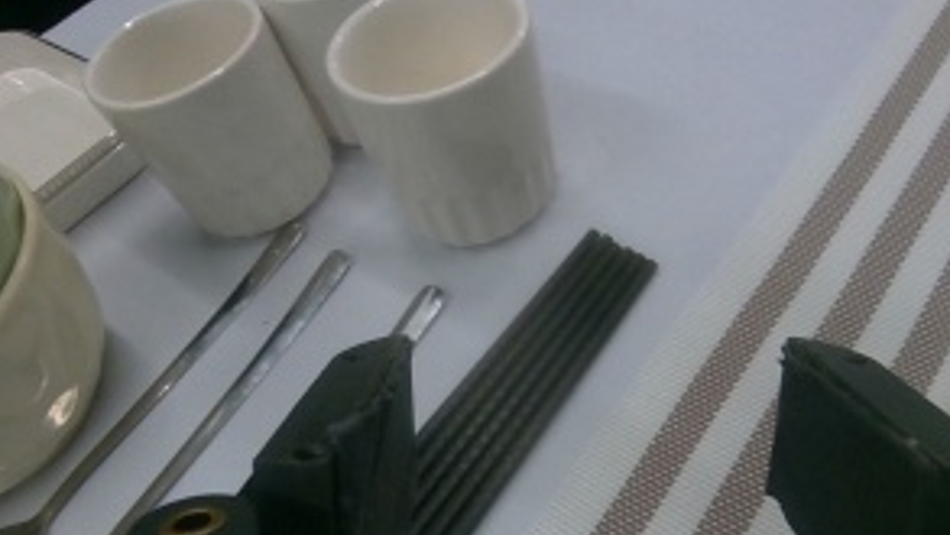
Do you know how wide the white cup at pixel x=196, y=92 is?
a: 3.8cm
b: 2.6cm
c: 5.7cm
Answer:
c
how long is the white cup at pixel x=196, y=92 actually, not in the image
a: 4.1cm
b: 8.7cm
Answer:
b
